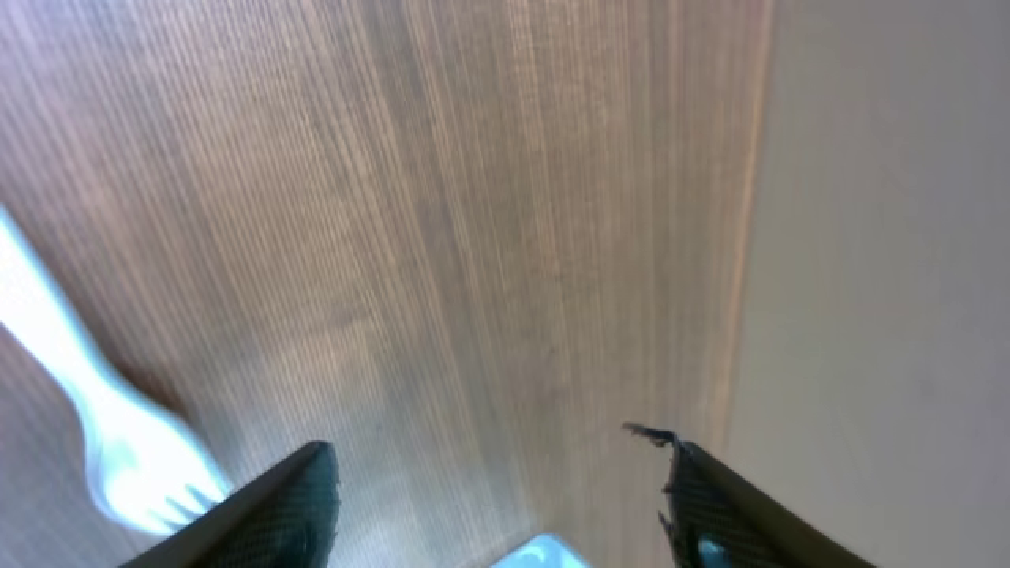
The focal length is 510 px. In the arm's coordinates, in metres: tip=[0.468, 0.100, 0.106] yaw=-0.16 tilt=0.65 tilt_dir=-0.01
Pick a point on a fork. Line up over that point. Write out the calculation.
Fork: pixel (160, 483)
Where the gripper would land: (305, 280)
Gap right in the picture ~ -0.057 m
Gap up in the picture ~ -0.062 m
Picture right, in the arm's axes = (cos(yaw), sin(yaw)) = (cos(-0.16), sin(-0.16)) = (0.987, -0.159)
Picture up, in the arm's axes = (-sin(yaw), cos(yaw)) = (0.159, 0.987)
Move = gap right * picture right + gap up * picture up = -0.057 * (0.987, -0.159) + (-0.062) * (0.159, 0.987) = (-0.066, -0.052) m
Target = tip + move = (0.468, 0.100) + (-0.066, -0.052) = (0.402, 0.048) m
Distance to move = sqrt((-0.066)**2 + (-0.052)**2) = 0.084 m
Lined up already (within 0.02 m)? 0.084 >= 0.02, so no
